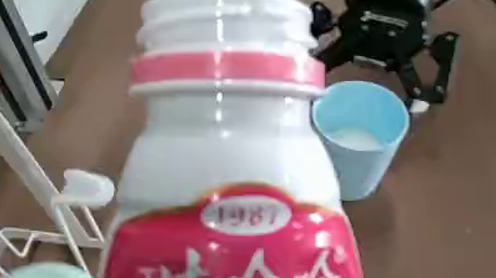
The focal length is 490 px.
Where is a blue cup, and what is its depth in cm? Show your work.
Pixel: (360, 117)
Edges: (347, 81), (382, 175)
Apparent size = √((382 − 347)² + (175 − 81)²) = 100 px
Physical size ≈ 8.5 cm
Distance = focal length × physical size ÷ apparent size = 490 × 8.5 ÷ 100 = 41.6 cm
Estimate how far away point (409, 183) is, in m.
0.450
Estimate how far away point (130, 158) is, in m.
0.096
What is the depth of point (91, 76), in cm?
51.6
